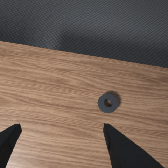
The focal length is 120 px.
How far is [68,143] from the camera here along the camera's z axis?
1.228 ft

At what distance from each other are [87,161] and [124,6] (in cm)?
188.2

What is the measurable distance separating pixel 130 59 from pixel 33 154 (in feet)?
4.278

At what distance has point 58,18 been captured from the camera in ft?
4.589

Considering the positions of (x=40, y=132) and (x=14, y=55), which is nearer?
(x=40, y=132)

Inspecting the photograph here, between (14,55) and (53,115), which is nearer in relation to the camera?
(53,115)

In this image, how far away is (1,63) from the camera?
1.398ft

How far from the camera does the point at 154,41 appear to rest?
1.487 meters

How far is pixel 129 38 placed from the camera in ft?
4.751

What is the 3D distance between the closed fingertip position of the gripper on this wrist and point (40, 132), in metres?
0.321

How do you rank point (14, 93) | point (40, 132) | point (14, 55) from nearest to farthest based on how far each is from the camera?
1. point (40, 132)
2. point (14, 93)
3. point (14, 55)

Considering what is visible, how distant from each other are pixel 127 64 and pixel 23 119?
0.457 m

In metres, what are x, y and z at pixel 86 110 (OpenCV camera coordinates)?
(0.009, 0.094, 0.420)

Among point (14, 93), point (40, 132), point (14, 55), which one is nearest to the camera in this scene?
point (40, 132)

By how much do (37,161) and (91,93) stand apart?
0.280m

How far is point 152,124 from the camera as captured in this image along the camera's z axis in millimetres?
440

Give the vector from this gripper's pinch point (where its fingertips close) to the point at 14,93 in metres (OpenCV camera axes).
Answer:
(-0.232, -0.003, 0.296)

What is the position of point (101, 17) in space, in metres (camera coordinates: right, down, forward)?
(0.219, -0.844, 1.503)

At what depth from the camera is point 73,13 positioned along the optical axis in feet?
4.794

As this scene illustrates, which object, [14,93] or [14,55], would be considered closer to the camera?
[14,93]

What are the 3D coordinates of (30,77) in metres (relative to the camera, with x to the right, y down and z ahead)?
(-0.206, -0.023, 0.425)

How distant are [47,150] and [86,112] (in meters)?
0.174

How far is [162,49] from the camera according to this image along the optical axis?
1464 mm

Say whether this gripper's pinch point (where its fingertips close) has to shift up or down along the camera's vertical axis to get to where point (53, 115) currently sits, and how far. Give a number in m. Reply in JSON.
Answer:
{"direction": "down", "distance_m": 0.072}

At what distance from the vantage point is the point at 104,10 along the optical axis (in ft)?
5.098

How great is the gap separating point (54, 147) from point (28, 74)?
27.2 centimetres
